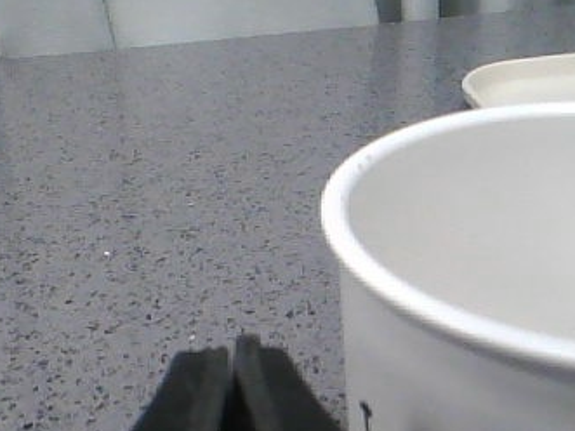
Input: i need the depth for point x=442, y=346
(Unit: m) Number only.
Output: 0.118
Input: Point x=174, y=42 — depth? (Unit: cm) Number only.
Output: 59.4
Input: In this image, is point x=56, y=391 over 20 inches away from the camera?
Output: No
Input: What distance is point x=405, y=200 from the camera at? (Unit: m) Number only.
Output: 0.178
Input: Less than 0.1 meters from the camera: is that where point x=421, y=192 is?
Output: No
